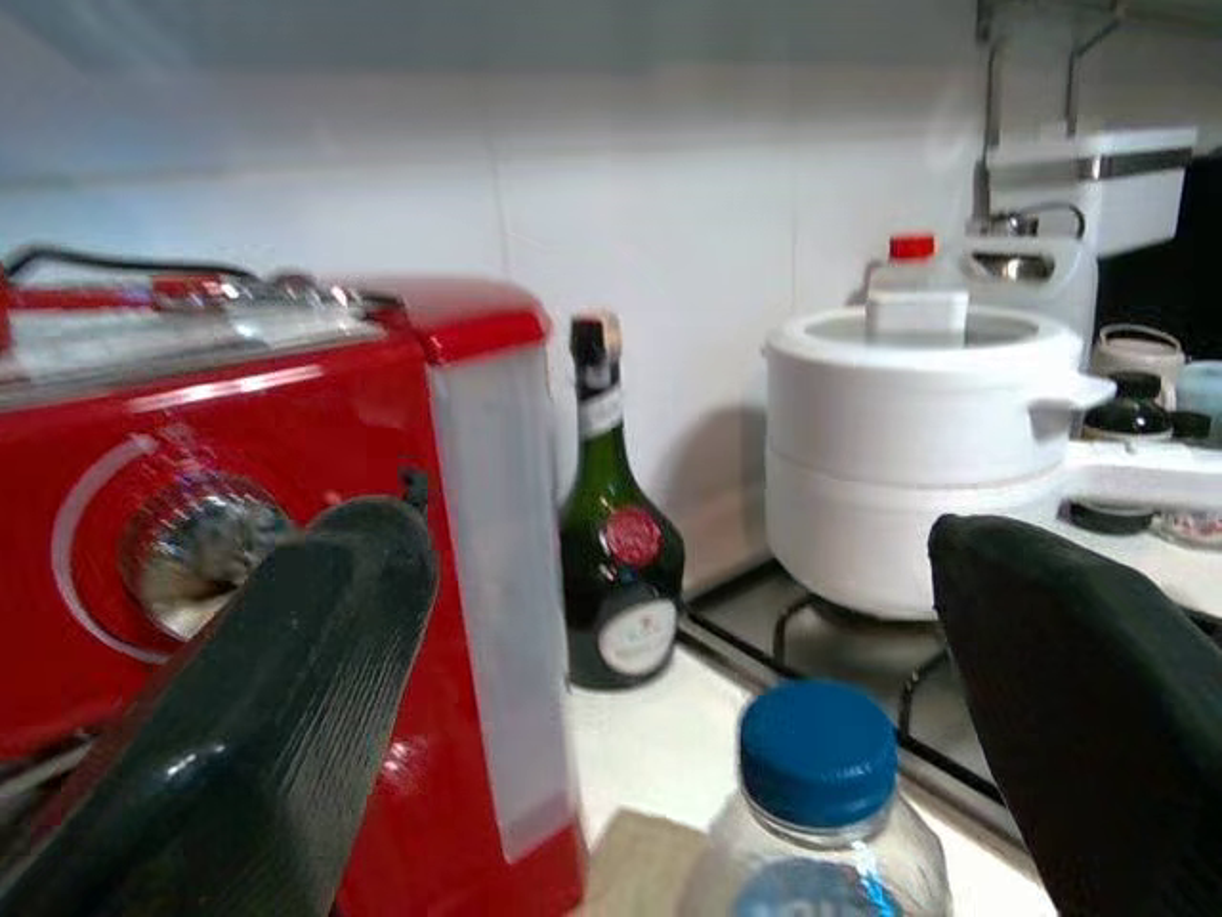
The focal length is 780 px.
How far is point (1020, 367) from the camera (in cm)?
43.5
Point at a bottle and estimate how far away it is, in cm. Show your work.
Position in the image: (621, 549)
Edges: (607, 314), (630, 684)
Size in the image = sqrt((630 - 607)**2 + (684 - 314)**2) = 371 px
Real size ~ 24.0 cm
Distance = focal length * real size / size in the image = 780 * 24.0 / 371 = 50.5 cm
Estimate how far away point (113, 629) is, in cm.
21.1
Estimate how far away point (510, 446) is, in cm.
27.3
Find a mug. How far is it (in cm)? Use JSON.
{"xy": [1138, 348], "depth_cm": 79.1}
